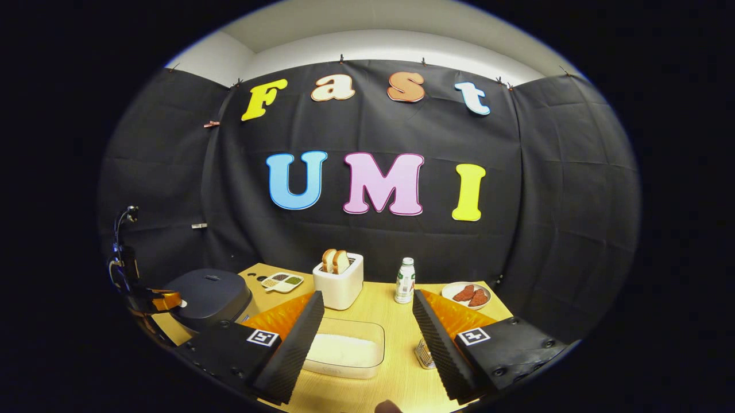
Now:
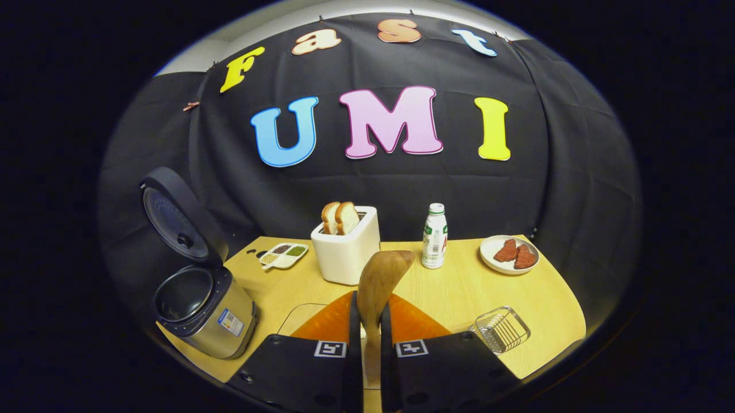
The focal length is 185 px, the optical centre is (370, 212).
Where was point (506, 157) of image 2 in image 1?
[477, 218]
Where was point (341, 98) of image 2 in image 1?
[346, 158]
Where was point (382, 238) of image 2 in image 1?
[365, 279]
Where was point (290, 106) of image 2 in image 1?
[303, 156]
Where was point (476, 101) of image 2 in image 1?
[458, 167]
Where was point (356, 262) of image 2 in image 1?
[345, 294]
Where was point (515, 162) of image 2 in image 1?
[485, 221]
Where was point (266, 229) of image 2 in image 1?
[265, 258]
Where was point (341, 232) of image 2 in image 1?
[336, 271]
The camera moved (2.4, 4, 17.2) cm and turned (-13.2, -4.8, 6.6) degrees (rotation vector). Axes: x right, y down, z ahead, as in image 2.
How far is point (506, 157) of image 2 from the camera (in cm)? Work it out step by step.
In image 1: (477, 218)
Lens distortion: too large to triangulate
Depth ≈ 59.7 cm
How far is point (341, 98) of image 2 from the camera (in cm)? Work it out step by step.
In image 1: (346, 158)
Lens distortion: too large to triangulate
Depth ≈ 57.7 cm
